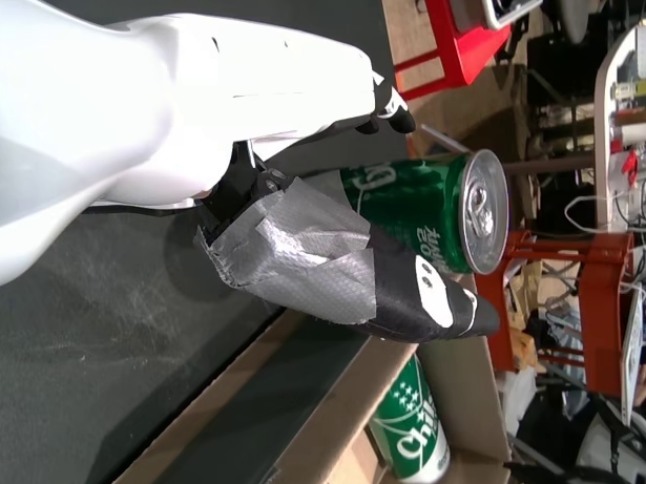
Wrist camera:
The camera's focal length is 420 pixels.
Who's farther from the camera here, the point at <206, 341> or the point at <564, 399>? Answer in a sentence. Of the point at <206, 341> and the point at <564, 399>, the more distant from the viewpoint is the point at <564, 399>.
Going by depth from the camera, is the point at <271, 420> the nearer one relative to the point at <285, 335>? yes
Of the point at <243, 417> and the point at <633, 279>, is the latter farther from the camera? yes
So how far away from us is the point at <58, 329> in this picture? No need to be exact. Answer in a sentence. Looking through the camera, the point at <58, 329> is about 17 centimetres away.
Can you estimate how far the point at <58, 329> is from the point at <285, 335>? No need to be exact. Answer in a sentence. The actual distance between the point at <285, 335> and the point at <58, 329> is close to 11 centimetres.
